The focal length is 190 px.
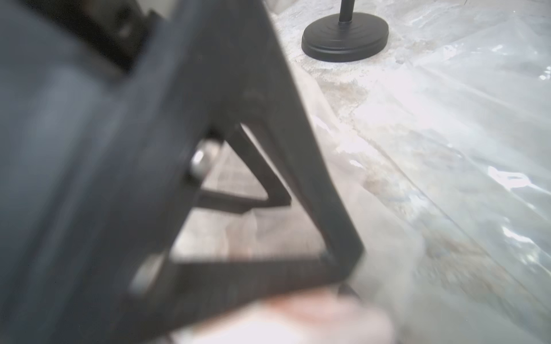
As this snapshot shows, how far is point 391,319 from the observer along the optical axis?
106mm

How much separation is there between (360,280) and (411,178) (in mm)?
87

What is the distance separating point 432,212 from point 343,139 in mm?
88

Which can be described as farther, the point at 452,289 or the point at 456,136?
the point at 456,136

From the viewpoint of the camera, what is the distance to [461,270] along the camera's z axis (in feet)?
0.372

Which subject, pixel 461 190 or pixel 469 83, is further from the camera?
pixel 469 83

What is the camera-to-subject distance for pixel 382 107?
0.203m

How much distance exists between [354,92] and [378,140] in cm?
7.8

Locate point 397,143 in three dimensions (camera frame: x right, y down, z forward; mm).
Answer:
(115, -30, 174)

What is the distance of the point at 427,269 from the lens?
116 millimetres

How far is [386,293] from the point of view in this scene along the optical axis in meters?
0.112

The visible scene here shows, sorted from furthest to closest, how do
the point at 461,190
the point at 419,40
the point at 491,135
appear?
1. the point at 419,40
2. the point at 491,135
3. the point at 461,190

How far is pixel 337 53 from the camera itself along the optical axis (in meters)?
0.267

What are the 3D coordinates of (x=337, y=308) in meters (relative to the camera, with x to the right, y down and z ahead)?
(0.029, 0.051, 0.082)

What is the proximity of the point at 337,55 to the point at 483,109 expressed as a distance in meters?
0.169

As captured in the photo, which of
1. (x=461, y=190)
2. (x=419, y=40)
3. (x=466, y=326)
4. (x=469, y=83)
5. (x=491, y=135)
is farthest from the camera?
(x=419, y=40)

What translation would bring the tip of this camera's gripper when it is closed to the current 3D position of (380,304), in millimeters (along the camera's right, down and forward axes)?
(63, 16, 15)

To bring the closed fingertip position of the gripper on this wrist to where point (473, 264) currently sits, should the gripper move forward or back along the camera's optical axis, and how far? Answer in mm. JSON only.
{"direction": "forward", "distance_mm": 19}

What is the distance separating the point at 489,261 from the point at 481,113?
5.48 inches

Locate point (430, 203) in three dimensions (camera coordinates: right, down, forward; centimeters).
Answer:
(11.5, 1.7, 13.8)

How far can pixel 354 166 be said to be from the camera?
0.166 metres

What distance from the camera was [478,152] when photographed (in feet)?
0.513

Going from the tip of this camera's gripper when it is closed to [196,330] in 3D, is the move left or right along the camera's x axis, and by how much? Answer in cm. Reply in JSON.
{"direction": "left", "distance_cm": 2.3}

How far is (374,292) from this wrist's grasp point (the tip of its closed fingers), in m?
0.065

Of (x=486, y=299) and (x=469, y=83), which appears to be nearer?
(x=486, y=299)

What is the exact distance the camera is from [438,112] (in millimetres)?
188

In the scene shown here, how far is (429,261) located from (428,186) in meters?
0.055
